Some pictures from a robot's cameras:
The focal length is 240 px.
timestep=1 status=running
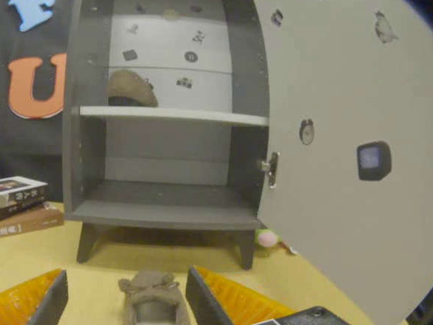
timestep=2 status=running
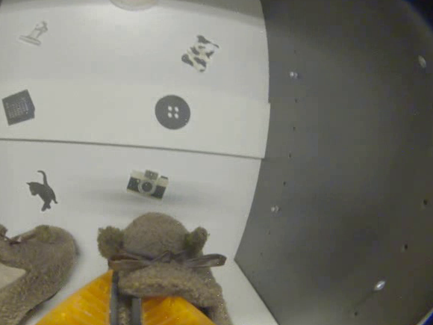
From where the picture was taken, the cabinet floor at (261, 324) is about 195mm away.
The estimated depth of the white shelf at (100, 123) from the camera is 234mm.
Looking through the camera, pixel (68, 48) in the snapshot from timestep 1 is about 334mm away.
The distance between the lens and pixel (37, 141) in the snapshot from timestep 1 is 692mm.
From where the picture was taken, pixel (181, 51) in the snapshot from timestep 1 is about 640mm away.
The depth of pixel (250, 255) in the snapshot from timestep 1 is 444mm.
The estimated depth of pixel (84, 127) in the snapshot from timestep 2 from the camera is 228mm.
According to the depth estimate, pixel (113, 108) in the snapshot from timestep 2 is 237mm from the camera.
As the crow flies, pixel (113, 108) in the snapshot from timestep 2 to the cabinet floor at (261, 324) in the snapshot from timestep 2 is 300mm.
